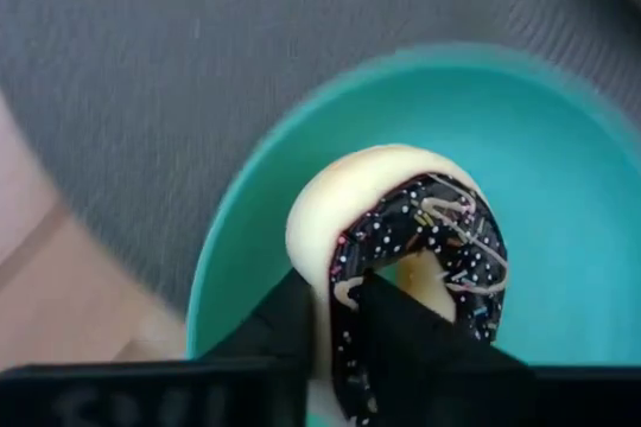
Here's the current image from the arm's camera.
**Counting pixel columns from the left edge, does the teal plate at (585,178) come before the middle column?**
no

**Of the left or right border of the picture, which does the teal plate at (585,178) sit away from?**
left

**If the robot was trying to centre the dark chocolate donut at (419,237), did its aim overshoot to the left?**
yes

